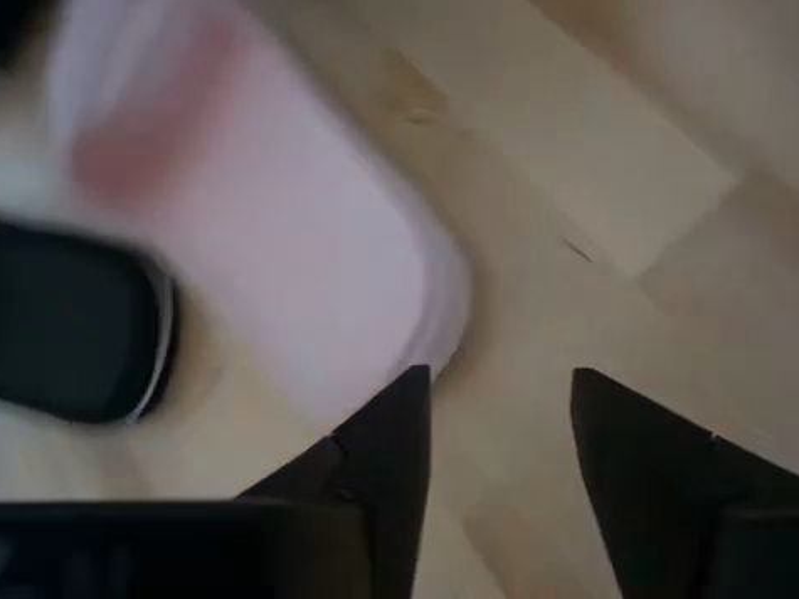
Input: fingertips—the thin black slide near (42, 307) distance, in cm? No need to be exact.
Output: 24
